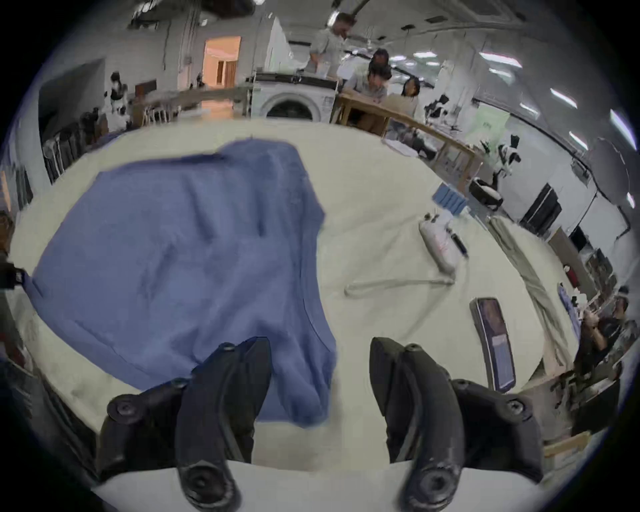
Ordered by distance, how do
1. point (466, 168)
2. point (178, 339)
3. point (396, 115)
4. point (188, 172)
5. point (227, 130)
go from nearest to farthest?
point (178, 339) < point (188, 172) < point (227, 130) < point (396, 115) < point (466, 168)

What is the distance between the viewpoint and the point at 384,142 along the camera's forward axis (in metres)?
0.764

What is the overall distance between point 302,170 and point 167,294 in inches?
12.41

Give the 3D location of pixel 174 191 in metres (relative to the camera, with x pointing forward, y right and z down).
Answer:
(0.260, -0.260, -0.115)

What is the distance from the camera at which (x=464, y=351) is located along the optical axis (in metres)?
0.178

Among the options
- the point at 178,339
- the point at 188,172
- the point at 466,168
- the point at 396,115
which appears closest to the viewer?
the point at 178,339

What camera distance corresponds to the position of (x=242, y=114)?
1308 mm

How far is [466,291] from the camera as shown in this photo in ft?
0.808

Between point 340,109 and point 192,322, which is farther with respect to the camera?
point 340,109

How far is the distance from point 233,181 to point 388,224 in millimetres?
282

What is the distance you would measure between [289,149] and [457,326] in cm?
45.4

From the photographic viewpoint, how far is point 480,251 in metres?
0.344

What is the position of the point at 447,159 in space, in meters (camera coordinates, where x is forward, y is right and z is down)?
(3.744, 3.288, -2.487)

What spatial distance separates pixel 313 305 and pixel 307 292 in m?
0.016

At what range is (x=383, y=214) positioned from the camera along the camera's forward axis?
329 mm

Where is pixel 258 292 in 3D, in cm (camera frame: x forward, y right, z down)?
(18.3, -6.2, 3.6)

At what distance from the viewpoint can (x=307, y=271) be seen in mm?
213

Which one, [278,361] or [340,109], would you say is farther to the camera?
[340,109]

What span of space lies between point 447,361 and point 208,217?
0.359 metres

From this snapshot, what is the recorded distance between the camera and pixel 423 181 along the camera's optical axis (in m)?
0.538

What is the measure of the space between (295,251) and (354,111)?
2034 mm

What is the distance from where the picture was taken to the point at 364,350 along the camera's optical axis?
0.170 m

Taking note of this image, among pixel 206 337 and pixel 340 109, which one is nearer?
pixel 206 337
